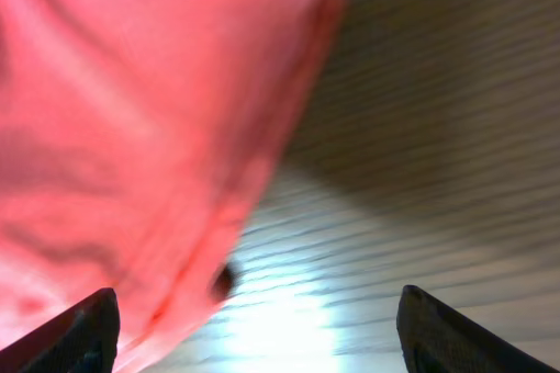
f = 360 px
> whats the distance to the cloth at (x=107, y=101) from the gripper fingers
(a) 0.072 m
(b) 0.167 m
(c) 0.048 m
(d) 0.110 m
d
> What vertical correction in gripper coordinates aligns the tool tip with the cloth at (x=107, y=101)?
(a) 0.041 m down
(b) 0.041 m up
b
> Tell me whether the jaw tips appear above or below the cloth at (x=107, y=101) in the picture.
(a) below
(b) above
a
